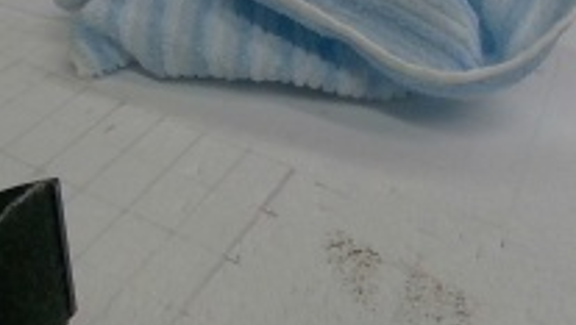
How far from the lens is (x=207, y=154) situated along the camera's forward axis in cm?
22.6

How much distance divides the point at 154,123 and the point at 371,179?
0.286 ft

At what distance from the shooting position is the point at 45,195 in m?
0.09

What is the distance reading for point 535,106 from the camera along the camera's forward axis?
0.853 ft

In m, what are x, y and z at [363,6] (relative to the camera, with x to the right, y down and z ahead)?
(0.028, -0.059, 0.232)

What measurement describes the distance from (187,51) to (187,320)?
119mm

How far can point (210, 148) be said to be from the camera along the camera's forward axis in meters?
0.23

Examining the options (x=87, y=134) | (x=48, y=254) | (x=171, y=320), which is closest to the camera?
(x=48, y=254)

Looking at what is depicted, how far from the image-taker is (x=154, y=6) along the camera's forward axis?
0.816 feet

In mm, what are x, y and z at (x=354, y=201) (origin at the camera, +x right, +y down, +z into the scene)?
(23, 14, 211)

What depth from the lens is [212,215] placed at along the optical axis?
0.20 metres

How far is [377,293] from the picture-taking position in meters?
0.18

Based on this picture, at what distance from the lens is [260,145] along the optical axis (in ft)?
0.76

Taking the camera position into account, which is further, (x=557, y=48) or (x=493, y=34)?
(x=557, y=48)

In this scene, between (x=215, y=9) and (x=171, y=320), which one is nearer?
(x=171, y=320)

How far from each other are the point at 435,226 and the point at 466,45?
75mm

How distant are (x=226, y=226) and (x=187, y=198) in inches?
0.74

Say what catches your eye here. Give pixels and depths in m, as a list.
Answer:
- small dark stain [399,287]: 0.185 m
